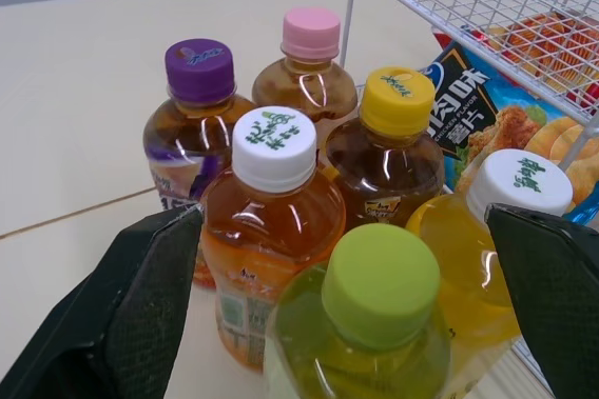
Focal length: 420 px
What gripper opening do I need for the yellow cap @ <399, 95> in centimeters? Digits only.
2.8
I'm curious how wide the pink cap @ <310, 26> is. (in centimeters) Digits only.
2.8
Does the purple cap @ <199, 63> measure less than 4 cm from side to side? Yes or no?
Yes.
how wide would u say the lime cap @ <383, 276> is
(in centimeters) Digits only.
2.6
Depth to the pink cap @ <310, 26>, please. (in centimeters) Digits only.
20.4
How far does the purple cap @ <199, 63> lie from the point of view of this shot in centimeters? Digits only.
17.4
